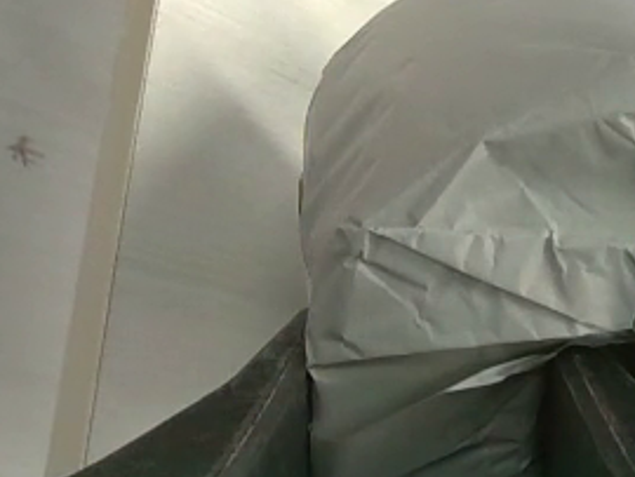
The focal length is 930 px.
Q: Compare the depth of the surface at [69, 59] and the surface at [245, 276]; which is closer to the camera?
A: surface at [245, 276]
Q: Need the farther of the surface at [238, 158] and the surface at [523, 27] from the camera.
A: surface at [238, 158]
Q: Is it more than 200 millimetres from the camera to the surface at [506, 62]? Yes or no?
A: No
